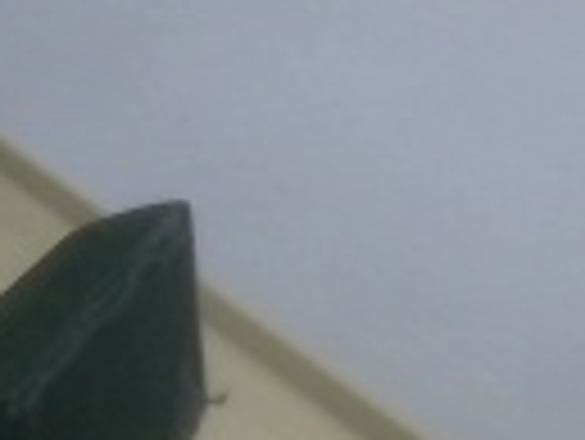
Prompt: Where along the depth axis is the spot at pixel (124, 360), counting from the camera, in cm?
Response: 8.0

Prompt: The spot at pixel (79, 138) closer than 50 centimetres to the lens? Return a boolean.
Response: true

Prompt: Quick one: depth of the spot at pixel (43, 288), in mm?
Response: 82

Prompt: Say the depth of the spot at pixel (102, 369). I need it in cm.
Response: 7.6

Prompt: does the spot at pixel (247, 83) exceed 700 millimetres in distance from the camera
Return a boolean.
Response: false

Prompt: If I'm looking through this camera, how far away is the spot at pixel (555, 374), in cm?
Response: 28.5

